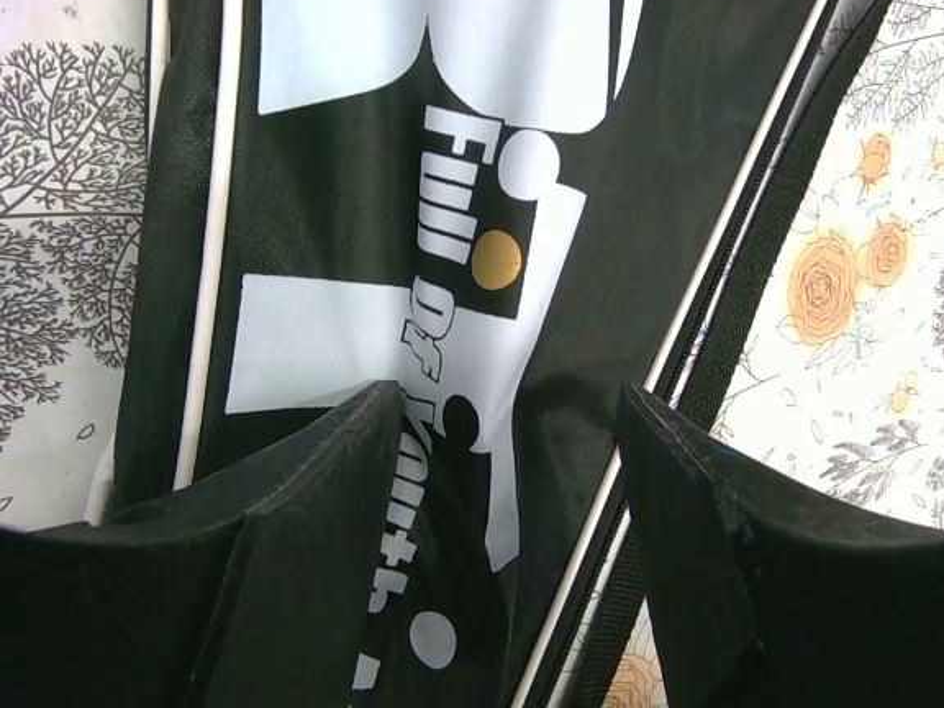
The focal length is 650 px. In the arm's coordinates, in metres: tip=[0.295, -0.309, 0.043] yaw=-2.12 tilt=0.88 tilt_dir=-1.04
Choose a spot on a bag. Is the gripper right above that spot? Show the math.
Bag: at (456, 149)
Going straight down, the gripper lands at: (505, 398)
Error right in the picture ~ -0.011 m
Error up in the picture ~ 0.055 m
Picture right, in the arm's axes = (cos(yaw), sin(yaw)) = (cos(-2.12), sin(-2.12)) = (-0.522, -0.853)
Picture up, in the arm's axes = (-sin(yaw), cos(yaw)) = (0.853, -0.522)
Move = error right * picture right + error up * picture up = -0.011 * (-0.522, -0.853) + 0.055 * (0.853, -0.522) = (0.053, -0.019) m
New position = tip + move = (0.295, -0.309) + (0.053, -0.019) = (0.348, -0.328) m
Distance to move = sqrt(0.053**2 + (-0.019)**2) = 0.056 m
Lined up (within 0.02 m)? 0.056 >= 0.02, so no
